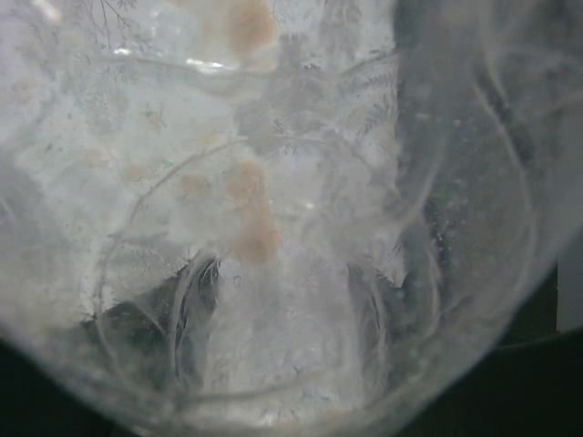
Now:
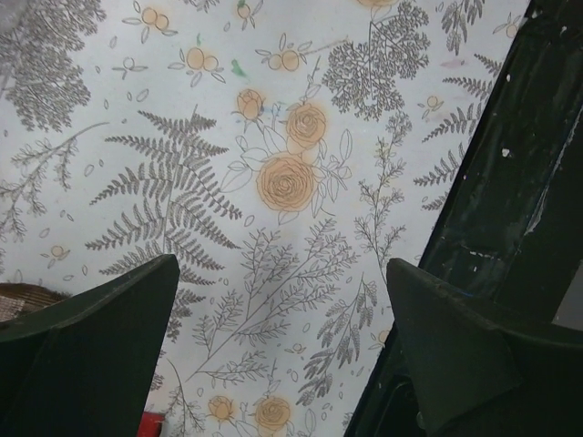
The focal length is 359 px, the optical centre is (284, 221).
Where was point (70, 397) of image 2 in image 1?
on the gripper
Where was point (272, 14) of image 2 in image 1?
[175, 107]
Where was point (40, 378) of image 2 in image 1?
on the gripper
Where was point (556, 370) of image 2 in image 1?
on the gripper
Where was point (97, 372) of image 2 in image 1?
on the gripper
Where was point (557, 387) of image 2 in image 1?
on the gripper
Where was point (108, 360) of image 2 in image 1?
on the gripper
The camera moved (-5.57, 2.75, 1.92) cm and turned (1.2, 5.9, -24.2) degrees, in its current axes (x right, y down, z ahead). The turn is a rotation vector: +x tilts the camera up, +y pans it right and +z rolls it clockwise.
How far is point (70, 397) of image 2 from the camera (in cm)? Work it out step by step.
Same point in image 1: it moves with the camera, so can't triangulate
Depth ≈ 8.0 cm
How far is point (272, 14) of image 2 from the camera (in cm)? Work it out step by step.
Same point in image 1: (175, 107)
Lens distortion: small
Without the rotation = (175, 107) rotated by (-1.2, -5.9, 24.2) degrees = (192, 69)
Shift in x = 192 − 272 = -80 px
Pixels from centre = 192 − 284 = -92 px
Depth = (focal length × move right − pixels from centre × move ahead) / shift = (359 × (-5.57) − (-92) × 1.92) / (-80) = (-1999.63 − (-176.64)) / (-80) = -1822.99 / (-80) = 22.8 cm
